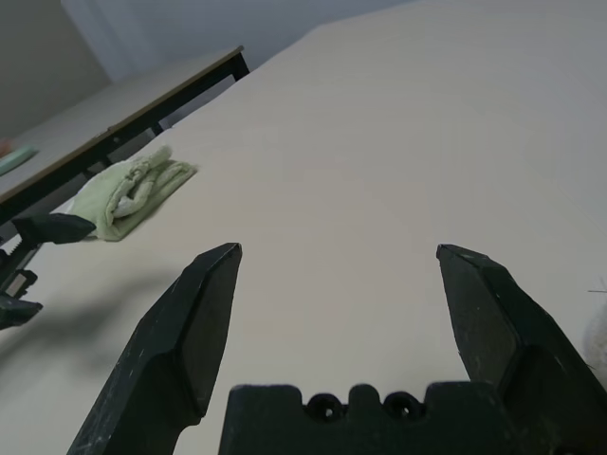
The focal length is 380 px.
Q: Compare the point at <391, 408> with the point at <79, 372>: which one is closer to the camera? Answer in a sentence.
A: Of the point at <391, 408> and the point at <79, 372>, the camera is closer to the point at <391, 408>.
Q: Judging from the image, how far is the point at <162, 27> from the point at <391, 408>? Reply in plain English.
A: Straight-line distance, the point at <162, 27> to the point at <391, 408>: 194.1 cm.
Q: Taking the point at <199, 345> as the closer one, how much farther is the point at <494, 70>? Answer in a sentence.
A: The depth of the point at <494, 70> exceeds that of the point at <199, 345> by 41.9 cm.
Q: Can you tell if the point at <162, 27> is more than 90 cm away from the camera?
A: Yes.
